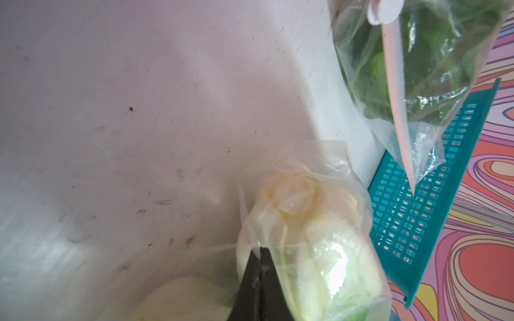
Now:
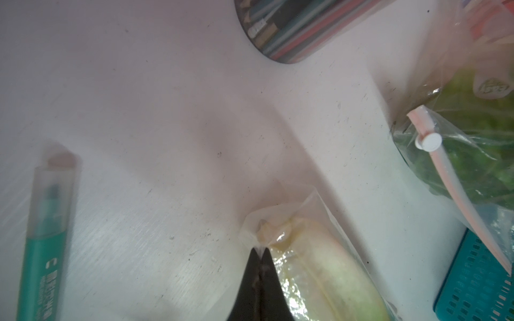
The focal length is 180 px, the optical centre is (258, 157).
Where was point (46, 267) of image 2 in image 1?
out of view
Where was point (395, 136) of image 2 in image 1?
[336, 31]
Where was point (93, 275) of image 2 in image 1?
out of view
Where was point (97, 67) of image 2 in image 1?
out of view
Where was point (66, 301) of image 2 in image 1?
out of view
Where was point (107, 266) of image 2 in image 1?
out of view
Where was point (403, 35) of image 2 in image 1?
out of view
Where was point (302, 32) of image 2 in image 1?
out of view
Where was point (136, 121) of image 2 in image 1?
out of view
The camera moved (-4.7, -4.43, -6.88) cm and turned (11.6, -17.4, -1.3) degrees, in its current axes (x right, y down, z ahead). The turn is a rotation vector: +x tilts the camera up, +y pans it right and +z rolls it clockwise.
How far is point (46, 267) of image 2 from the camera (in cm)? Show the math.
Match in image 1: out of view, so can't triangulate
Depth ~ 10.2 cm
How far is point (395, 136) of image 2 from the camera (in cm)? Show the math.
Match in image 1: (336, 31)
Lens distortion: small, but non-square pixels can throw off triangulation
Depth ~ 20.7 cm
